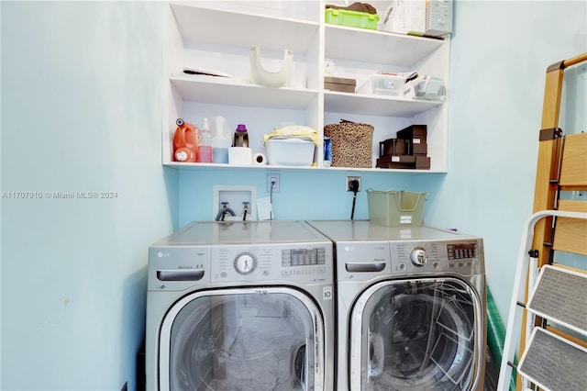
**Question:** 0.62 m: is the leopard print basket wider than that?
a. Yes
b. No
**Answer:** b

**Question:** what length is the white plastic detergent bottle seen at x=221, y=140
a. 0.3 m
b. 0.2 m
**Answer:** a

**Question:** length the green plastic container with lid seen at x=396, y=207 please
a. 0.3 m
b. 0.4 m
**Answer:** a

**Question:** For my lab report, what is the width of the white plastic detergent bottle seen at x=221, y=140?
a. 0.5 m
b. 0.1 m
c. 0.2 m
**Answer:** b

**Question:** In this picture, how far from the camera is the clear plastic bottle seen at x=205, y=144?
a. 1.7 m
b. 0.5 m
c. 0.8 m
d. 1.2 m
**Answer:** a

